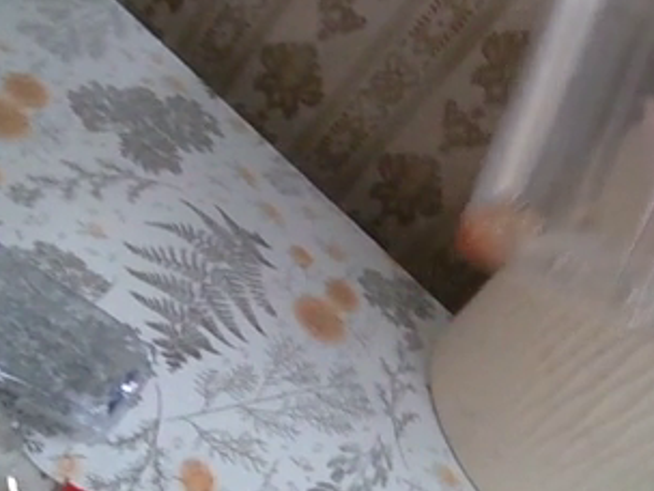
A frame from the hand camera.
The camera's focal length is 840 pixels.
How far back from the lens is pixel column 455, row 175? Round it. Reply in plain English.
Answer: About 71 centimeters.
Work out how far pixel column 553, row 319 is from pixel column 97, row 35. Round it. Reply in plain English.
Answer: The distance is about 39 centimeters.
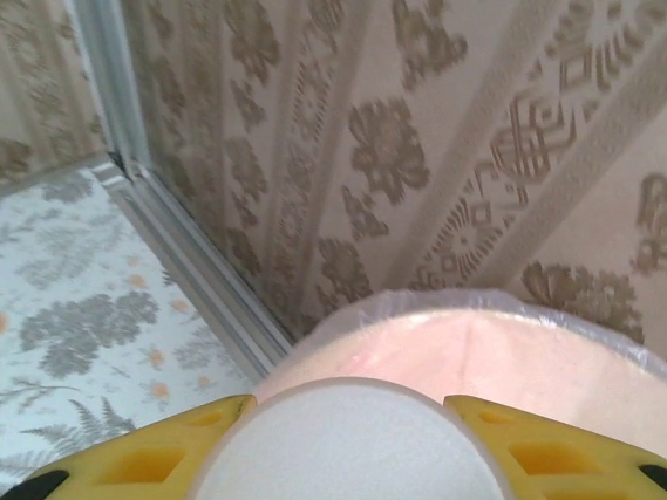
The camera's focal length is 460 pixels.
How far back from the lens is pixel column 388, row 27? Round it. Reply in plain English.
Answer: About 23 centimeters.
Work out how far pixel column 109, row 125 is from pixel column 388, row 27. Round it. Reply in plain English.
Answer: The distance is about 51 centimeters.
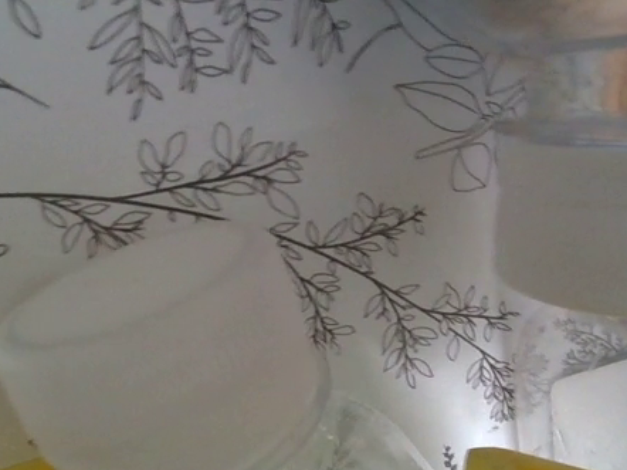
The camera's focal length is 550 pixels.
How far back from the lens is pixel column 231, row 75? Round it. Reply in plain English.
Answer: About 9 centimeters.
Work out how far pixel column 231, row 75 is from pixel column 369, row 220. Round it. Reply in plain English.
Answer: The distance is about 3 centimeters.
